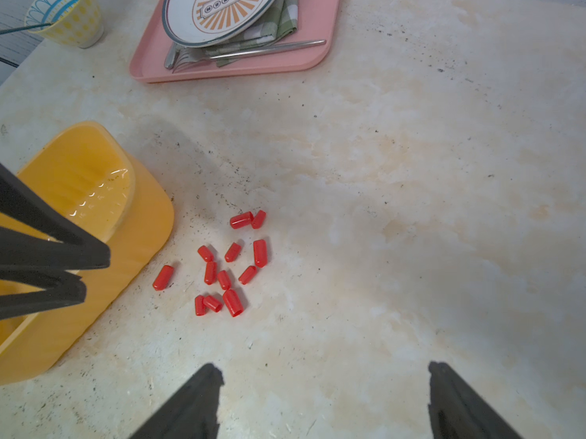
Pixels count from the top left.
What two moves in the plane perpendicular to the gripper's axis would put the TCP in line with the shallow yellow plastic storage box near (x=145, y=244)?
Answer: left by 6.8 inches, down by 1.9 inches
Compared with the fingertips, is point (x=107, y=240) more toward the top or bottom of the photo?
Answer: top
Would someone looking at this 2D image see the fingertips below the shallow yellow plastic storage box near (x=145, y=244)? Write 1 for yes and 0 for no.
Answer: 1
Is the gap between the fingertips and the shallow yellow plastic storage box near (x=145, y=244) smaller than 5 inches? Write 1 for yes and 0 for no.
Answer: 0
